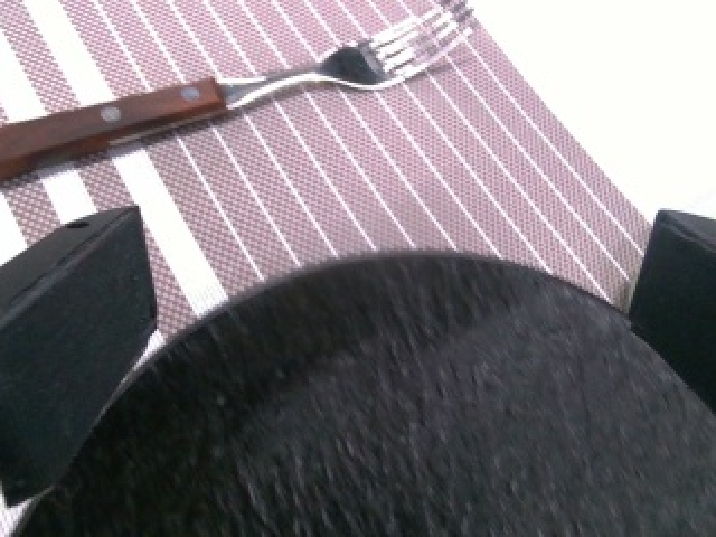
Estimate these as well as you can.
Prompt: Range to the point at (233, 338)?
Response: 0.125 meters.

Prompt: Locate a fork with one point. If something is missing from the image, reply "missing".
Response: (164, 106)

